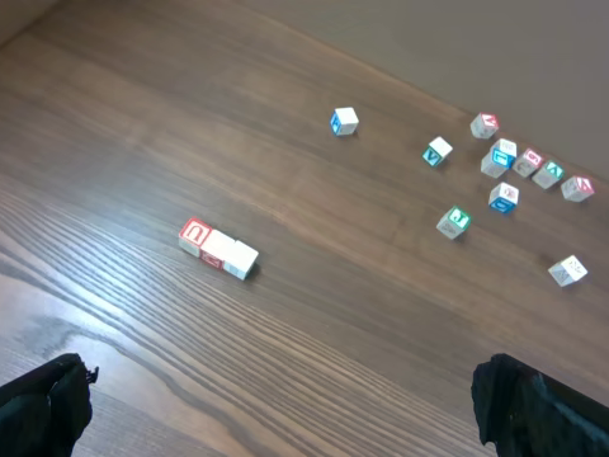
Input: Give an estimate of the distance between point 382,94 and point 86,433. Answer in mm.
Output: 636 millimeters or so.
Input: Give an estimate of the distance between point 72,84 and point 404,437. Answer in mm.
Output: 628 millimeters or so.
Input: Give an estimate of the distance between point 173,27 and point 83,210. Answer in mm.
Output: 358 millimeters or so.
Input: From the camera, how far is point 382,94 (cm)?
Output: The depth is 70.9 centimeters.
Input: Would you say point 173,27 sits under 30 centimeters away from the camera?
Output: no
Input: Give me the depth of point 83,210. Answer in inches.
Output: Around 19.2 inches.
